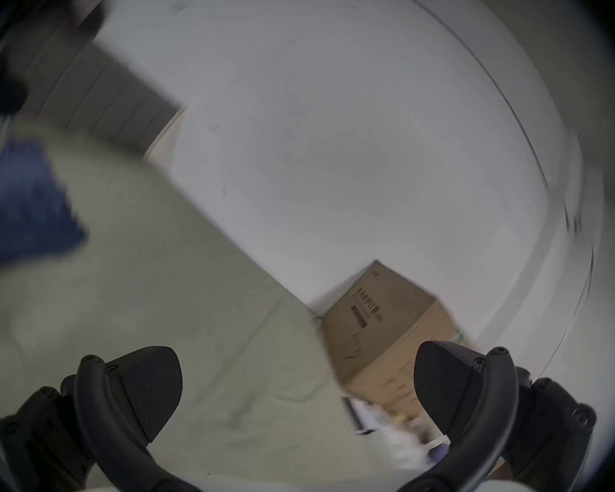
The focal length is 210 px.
Tell me the distance from the camera to pixel (195,281). Measure in inches. Spell it out.
=> twenty-three inches
Is it pixel (160,199) or pixel (312,257) that's farther from the camera?
=> pixel (312,257)
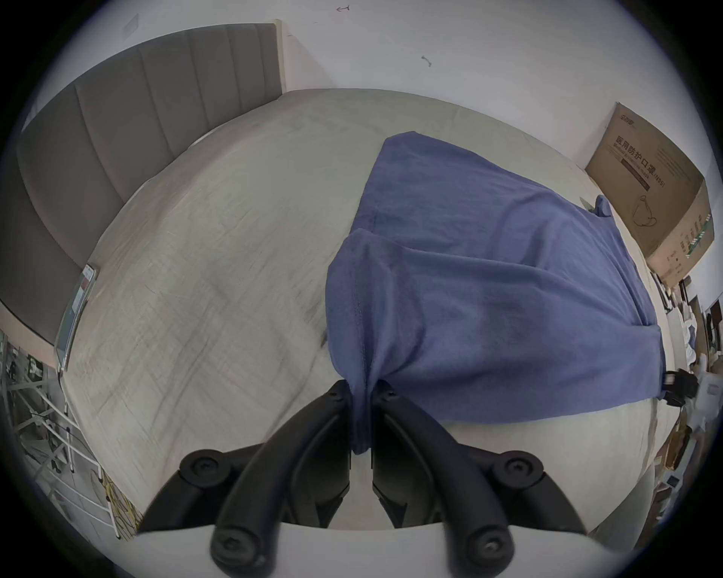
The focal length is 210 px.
Tell me the distance from the camera to pixel (459,389). Measure in inches. Spell it out.
=> five inches
Is it pixel (372,167) or pixel (177,279) that's farther from the camera?
=> pixel (372,167)
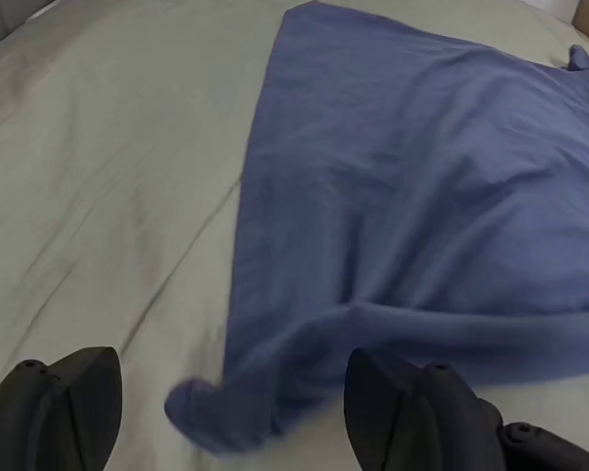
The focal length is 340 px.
Tell me the distance from the camera to pixel (88,14). Measure in inches. Spell it out.
=> sixteen inches
Is it pixel (203,196) or pixel (242,15) that's farther from the camera?
=> pixel (242,15)
